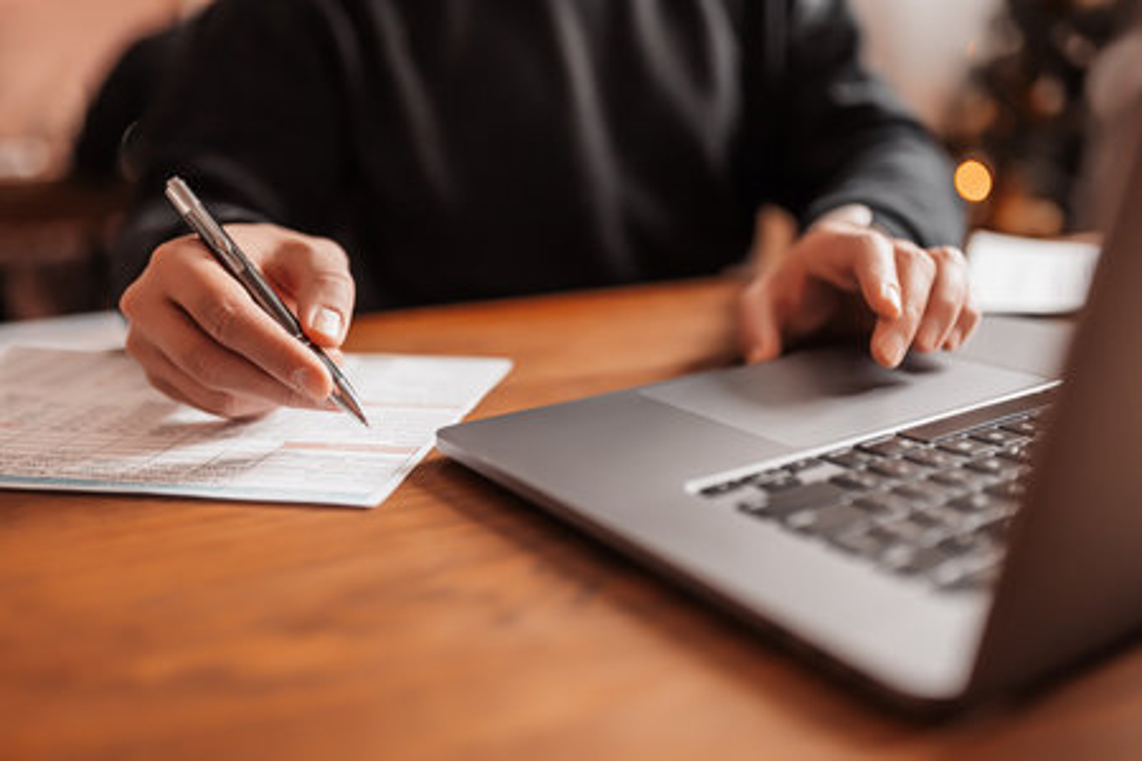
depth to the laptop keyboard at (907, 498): 18.8 inches
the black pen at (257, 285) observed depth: 23.8 inches
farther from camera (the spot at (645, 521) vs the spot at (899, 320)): the spot at (899, 320)
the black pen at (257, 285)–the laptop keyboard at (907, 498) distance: 12.9 inches
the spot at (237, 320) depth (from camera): 23.2 inches
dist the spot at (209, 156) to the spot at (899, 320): 20.8 inches
